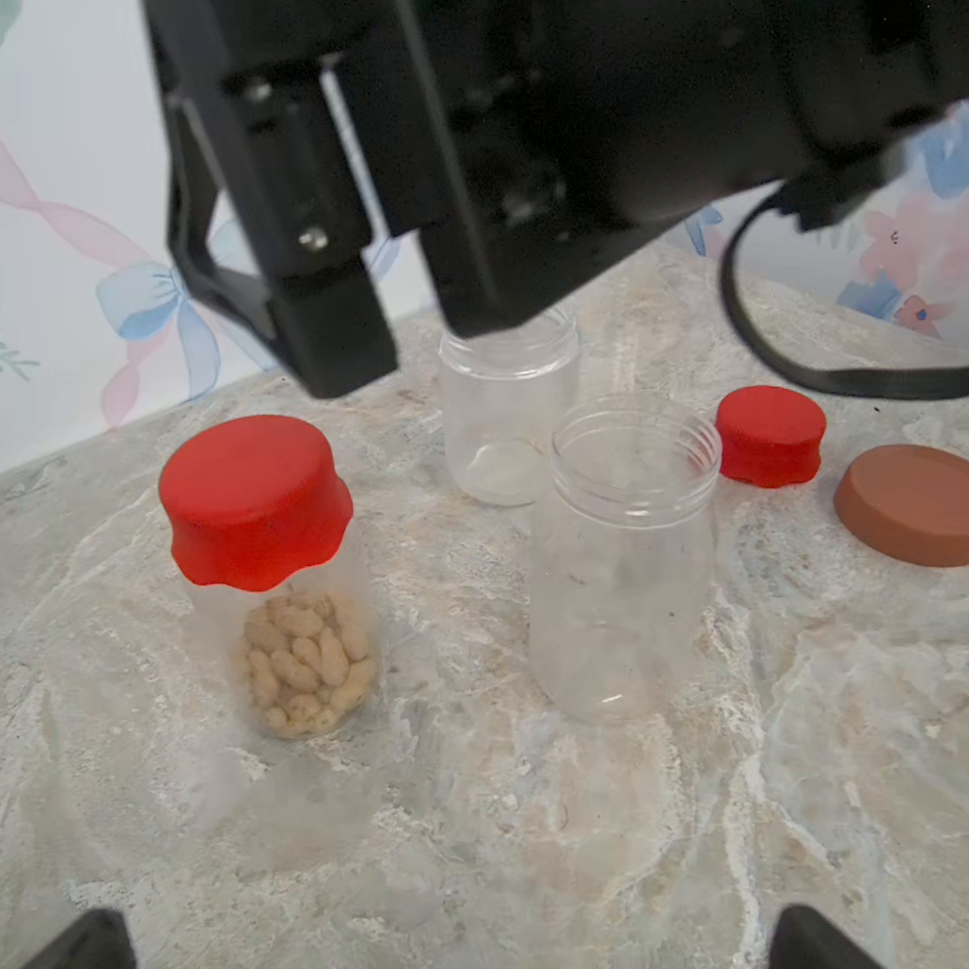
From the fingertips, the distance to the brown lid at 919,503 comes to 0.39 m.
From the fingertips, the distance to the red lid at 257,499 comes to 0.17 m.
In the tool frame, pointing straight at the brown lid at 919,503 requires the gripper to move down.
